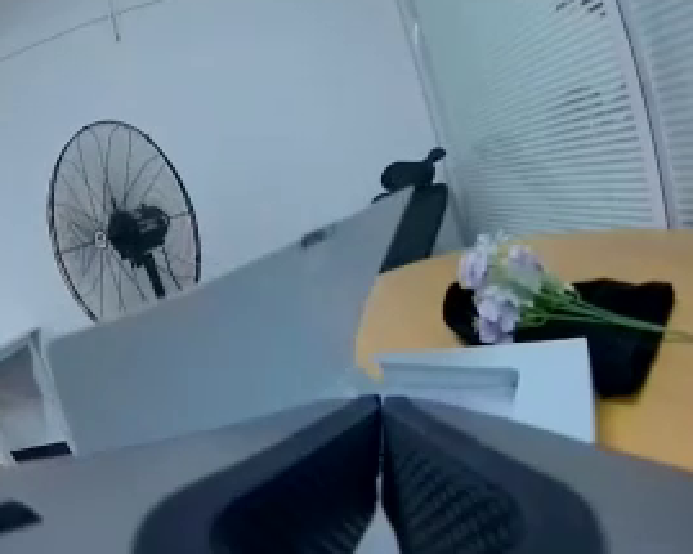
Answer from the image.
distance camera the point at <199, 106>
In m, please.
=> The point at <199, 106> sits about 1.693 meters away.
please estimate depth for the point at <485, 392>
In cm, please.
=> Depth: 36.5 centimeters.
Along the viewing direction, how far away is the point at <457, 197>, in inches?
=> Around 67.0 inches.
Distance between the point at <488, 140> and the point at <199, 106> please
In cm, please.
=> I get 133.2 centimeters.
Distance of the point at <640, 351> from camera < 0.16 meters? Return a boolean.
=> False
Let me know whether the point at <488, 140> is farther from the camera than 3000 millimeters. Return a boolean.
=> False
